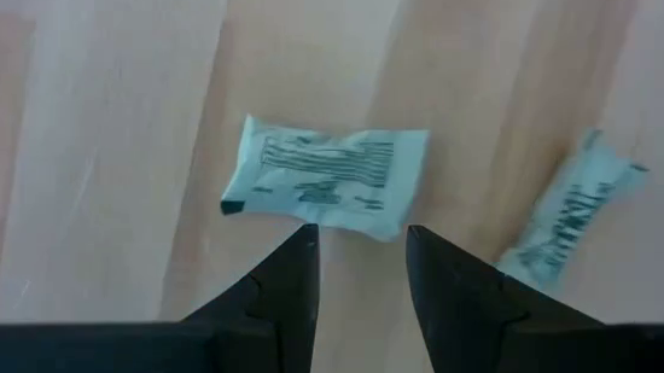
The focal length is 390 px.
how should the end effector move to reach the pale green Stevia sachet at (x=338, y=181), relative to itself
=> 0.7cm left; 1.4cm up; 1.0cm forward
